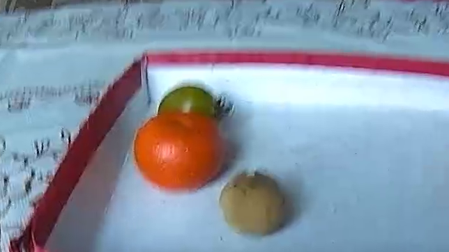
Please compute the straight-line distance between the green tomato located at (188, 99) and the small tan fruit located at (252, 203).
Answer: In the real scene, the green tomato located at (188, 99) and the small tan fruit located at (252, 203) are separated by 8.8 cm, point to point.
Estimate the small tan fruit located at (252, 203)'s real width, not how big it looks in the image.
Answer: In reality, the small tan fruit located at (252, 203) is 2.8 cm wide.
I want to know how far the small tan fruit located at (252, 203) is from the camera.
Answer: From the lens, the small tan fruit located at (252, 203) is about 21.6 cm away.
